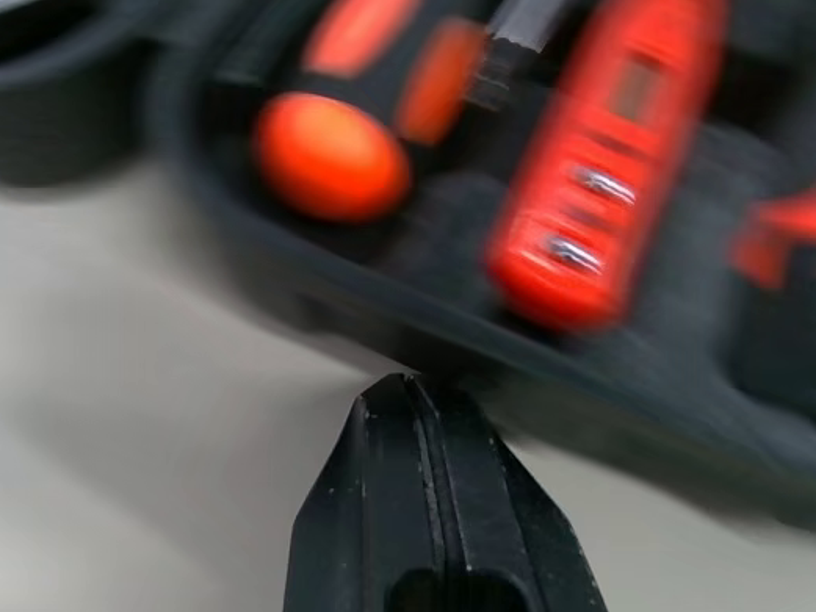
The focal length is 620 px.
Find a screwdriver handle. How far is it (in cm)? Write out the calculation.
Position in the image: (328, 151)
Opposite edges: (309, 44), (446, 132)
Size in the image = sqrt((446 - 309)^2 + (132 - 44)^2) = 163 px
Actual size: about 2.6 cm
Depth = focal length * actual size / size in the image = 620 * 2.6 / 163 = 9.9 cm
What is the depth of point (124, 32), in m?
0.096
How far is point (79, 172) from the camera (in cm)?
11.3
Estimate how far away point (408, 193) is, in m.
0.099
